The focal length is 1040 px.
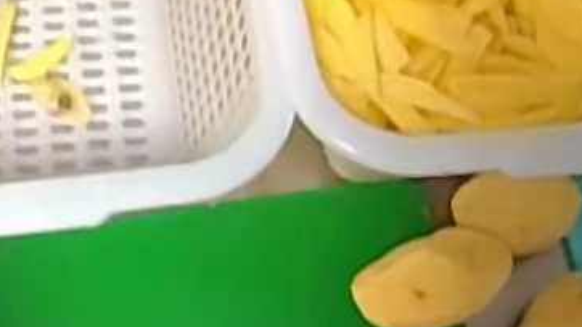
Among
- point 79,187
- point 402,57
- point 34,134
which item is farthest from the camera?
point 34,134

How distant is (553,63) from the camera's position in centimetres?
53.8

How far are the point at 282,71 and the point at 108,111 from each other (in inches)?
6.29

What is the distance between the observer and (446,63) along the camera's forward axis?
520 mm

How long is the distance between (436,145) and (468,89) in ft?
0.16

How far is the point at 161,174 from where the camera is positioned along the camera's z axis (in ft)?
1.50

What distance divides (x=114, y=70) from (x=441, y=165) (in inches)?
8.79

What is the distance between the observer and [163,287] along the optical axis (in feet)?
1.84

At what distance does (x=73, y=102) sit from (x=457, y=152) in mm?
236

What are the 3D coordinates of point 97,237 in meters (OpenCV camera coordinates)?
(-0.105, 0.040, 0.558)

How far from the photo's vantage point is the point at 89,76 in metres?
0.61

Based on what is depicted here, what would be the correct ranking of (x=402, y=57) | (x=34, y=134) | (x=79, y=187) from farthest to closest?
(x=34, y=134) > (x=402, y=57) > (x=79, y=187)

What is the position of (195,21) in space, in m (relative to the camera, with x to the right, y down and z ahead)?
(-0.057, -0.085, 0.623)

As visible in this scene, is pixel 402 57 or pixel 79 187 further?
pixel 402 57

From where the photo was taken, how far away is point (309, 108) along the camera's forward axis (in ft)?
1.54

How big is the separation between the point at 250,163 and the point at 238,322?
0.14 meters

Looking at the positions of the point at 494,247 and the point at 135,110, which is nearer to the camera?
the point at 494,247

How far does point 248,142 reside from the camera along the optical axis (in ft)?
1.52

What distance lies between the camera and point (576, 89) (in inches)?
20.61

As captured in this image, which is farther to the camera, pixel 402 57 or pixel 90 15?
pixel 90 15

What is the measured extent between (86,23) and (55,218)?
208mm

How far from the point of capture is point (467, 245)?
534mm

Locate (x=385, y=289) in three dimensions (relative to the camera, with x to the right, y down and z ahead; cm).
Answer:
(4.7, 6.4, 53.5)
